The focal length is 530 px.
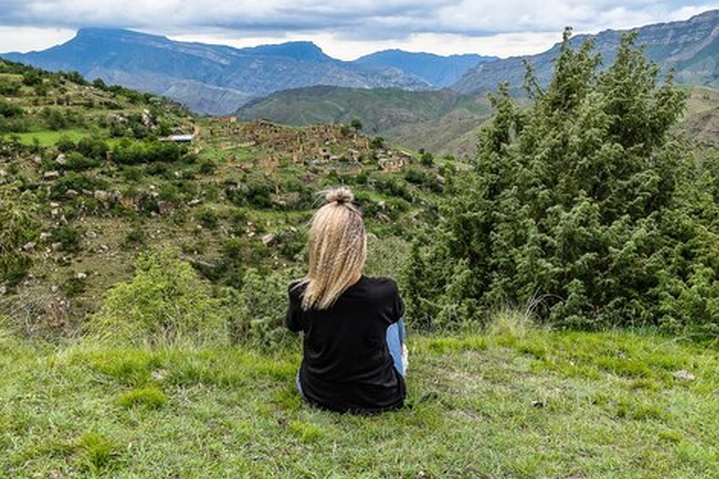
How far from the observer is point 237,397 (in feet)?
17.6

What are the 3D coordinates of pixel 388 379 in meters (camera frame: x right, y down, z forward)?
(0.28, 1.35, 5.14)

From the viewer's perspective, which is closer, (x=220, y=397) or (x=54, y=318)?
(x=220, y=397)

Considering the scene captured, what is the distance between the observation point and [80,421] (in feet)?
15.0

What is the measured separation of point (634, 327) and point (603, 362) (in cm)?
213

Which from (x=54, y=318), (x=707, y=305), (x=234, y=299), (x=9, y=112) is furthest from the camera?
(x=9, y=112)

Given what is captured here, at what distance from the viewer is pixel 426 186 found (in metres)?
68.9

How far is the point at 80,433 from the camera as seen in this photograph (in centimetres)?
439

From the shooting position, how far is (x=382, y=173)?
6843cm

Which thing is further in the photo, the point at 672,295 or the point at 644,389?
the point at 672,295

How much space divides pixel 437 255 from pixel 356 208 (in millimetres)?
7399

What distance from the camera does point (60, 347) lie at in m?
6.60

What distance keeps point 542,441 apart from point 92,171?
55150 millimetres

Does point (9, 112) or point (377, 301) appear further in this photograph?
point (9, 112)

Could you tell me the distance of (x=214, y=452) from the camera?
4316 millimetres

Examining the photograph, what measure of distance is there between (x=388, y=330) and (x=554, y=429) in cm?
183

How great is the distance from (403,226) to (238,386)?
149 feet

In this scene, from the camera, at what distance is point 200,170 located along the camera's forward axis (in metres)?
59.6

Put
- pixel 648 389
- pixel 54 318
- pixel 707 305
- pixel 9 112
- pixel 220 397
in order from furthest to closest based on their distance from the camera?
pixel 9 112 → pixel 54 318 → pixel 707 305 → pixel 648 389 → pixel 220 397

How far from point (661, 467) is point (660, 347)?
12.0ft

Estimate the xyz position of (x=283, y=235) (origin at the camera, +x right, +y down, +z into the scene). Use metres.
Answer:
(-6.77, -0.33, 47.20)

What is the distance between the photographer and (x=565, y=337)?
8029mm

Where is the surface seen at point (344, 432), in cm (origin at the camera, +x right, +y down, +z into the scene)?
(-14, 172, 473)
